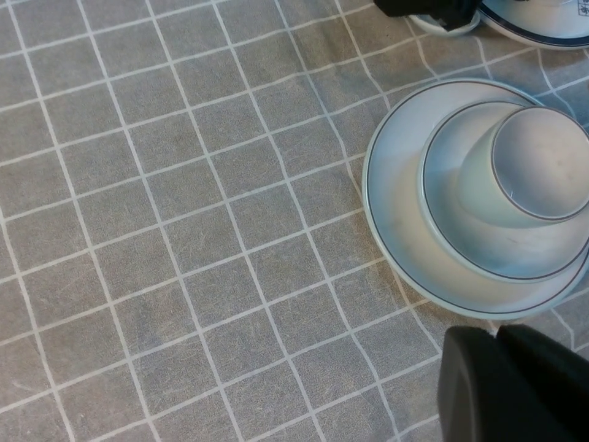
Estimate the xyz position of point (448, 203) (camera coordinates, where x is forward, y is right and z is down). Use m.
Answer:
(0.387, 0.106, -0.012)

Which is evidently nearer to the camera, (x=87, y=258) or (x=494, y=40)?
(x=87, y=258)

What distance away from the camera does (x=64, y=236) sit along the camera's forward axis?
367 millimetres

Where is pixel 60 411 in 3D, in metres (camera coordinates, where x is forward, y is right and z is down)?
(0.340, -0.145, 0.118)

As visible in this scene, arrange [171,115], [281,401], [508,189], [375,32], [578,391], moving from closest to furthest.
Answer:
[578,391], [508,189], [281,401], [171,115], [375,32]

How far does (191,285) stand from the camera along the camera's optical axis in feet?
1.224

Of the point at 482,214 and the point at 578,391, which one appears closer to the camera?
the point at 578,391

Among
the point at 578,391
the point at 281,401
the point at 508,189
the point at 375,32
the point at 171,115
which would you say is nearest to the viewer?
the point at 578,391

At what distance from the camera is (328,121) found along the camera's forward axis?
420 millimetres

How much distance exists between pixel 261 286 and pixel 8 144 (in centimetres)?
19.8

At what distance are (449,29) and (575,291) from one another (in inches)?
8.78

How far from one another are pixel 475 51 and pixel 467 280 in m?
0.193

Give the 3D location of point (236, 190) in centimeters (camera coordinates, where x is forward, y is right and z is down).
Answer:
(39.5, -4.1, -2.2)

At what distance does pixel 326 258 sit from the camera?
395 millimetres

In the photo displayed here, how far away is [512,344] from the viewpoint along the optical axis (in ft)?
0.352

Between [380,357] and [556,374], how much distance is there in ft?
0.968

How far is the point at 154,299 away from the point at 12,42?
0.699ft

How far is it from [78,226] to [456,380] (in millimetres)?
316

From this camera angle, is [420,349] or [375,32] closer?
[420,349]

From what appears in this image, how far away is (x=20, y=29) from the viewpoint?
398mm

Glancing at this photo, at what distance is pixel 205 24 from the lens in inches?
16.72

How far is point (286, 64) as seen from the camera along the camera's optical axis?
42.8 centimetres

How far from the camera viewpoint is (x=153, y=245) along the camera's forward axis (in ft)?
1.231
